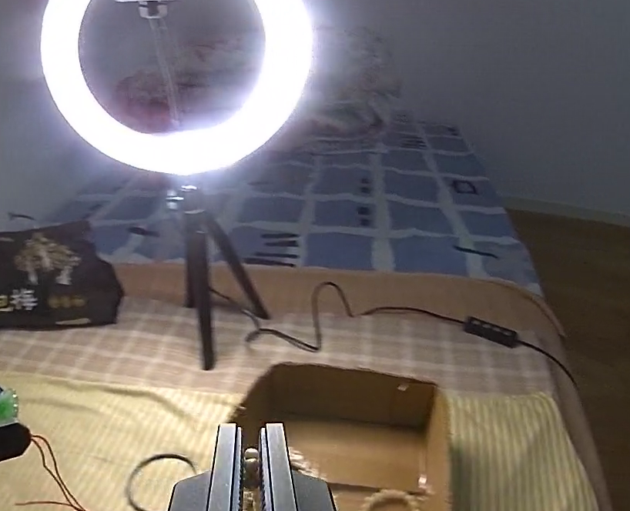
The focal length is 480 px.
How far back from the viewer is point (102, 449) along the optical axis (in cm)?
40.2

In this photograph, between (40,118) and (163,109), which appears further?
(40,118)

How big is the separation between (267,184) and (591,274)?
1.068m

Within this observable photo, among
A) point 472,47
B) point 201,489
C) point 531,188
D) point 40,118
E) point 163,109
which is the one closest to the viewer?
point 201,489

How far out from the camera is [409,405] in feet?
1.376

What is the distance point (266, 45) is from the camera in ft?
1.293

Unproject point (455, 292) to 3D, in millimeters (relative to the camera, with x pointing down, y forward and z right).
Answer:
(47, 648, 199)

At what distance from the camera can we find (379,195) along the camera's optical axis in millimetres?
995

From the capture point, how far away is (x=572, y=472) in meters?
0.367

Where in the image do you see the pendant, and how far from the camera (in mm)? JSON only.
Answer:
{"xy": [6, 405], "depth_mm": 185}

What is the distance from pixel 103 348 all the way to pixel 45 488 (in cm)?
21.4

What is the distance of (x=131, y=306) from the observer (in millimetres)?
617

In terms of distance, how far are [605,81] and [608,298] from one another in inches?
32.47

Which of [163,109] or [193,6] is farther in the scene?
[163,109]

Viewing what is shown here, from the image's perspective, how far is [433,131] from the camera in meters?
1.471

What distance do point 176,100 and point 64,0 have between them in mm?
156

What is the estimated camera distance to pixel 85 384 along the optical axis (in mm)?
476

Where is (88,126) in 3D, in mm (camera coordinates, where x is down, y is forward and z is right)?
(-140, 438, -227)
